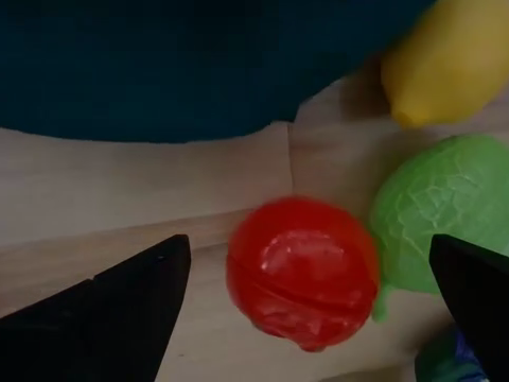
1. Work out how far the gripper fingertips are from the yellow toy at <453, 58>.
7.4 cm
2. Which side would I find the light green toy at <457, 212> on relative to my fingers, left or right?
right
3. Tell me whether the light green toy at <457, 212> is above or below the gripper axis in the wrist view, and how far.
up by 1.1 cm
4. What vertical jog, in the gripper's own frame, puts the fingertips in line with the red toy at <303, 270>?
down by 0.4 cm
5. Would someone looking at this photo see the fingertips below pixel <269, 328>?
no
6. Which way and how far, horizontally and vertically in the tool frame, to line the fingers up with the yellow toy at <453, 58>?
right by 4.3 cm and up by 5.9 cm
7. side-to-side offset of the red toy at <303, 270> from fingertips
left by 0.3 cm
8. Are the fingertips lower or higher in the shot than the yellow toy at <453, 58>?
lower
